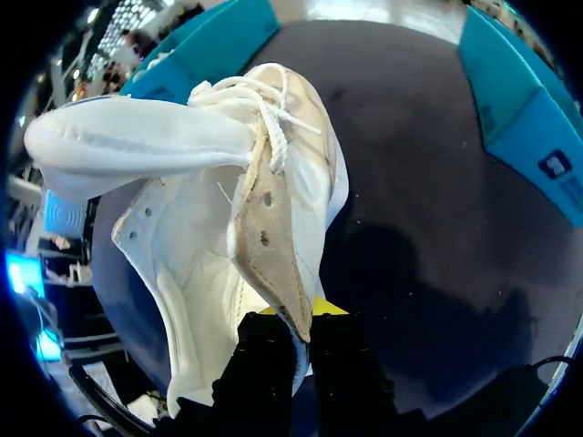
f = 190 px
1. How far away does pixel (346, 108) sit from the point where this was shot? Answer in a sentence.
The distance from the camera to pixel (346, 108) is 20.3 centimetres.
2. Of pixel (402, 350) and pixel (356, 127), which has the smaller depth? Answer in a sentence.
Of the two, pixel (402, 350) and pixel (356, 127), the one nearest the camera is pixel (402, 350).
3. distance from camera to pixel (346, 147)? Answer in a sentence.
Along the camera's viewing axis, pixel (346, 147) is 19.6 centimetres out.
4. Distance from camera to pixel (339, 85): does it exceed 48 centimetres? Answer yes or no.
No.
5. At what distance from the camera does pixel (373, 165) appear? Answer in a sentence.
In camera coordinates, pixel (373, 165) has a depth of 18.6 centimetres.
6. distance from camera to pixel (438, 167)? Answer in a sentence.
Measured from the camera, pixel (438, 167) is 16.7 centimetres away.
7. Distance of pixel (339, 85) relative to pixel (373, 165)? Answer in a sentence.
A string stretched from pixel (373, 165) to pixel (339, 85) would measure 13.5 centimetres.
